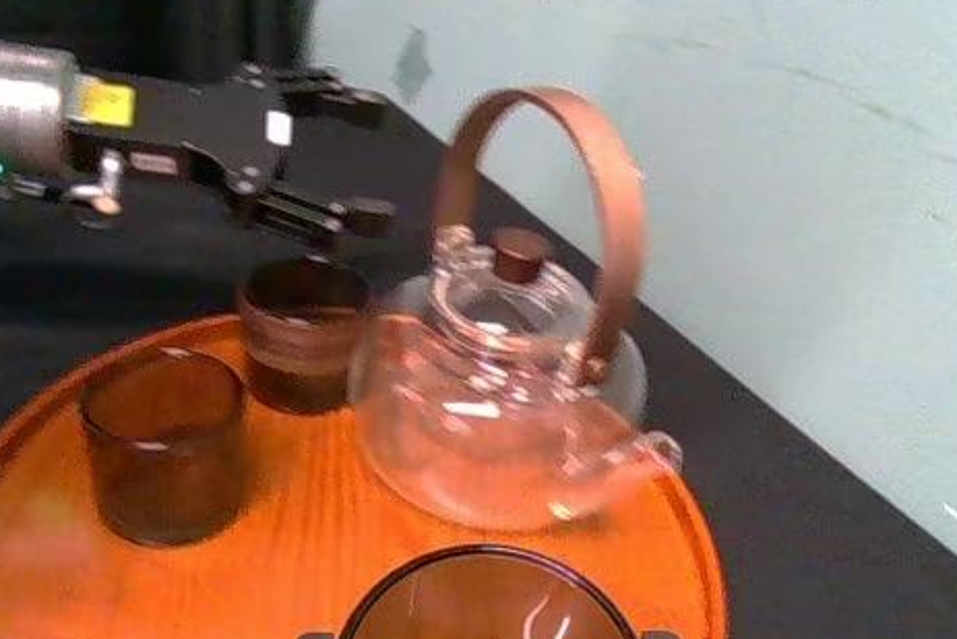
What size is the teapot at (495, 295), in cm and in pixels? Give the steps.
Actual size: about 18.4 cm
Edges: (468, 112), (530, 527)
Size in the image = sqrt((530 - 468)^2 + (527 - 112)^2) = 420 px
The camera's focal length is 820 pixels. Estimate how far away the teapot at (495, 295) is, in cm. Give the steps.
Distance from the camera = focal length * actual size / size in the image = 820 * 18.4 / 420 = 35.9 cm
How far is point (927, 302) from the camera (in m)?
0.415
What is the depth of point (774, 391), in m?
0.511
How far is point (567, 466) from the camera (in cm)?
34.8
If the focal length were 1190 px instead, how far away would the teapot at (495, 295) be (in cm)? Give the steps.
Distance from the camera = focal length * actual size / size in the image = 1190 * 18.4 / 420 = 52.1 cm
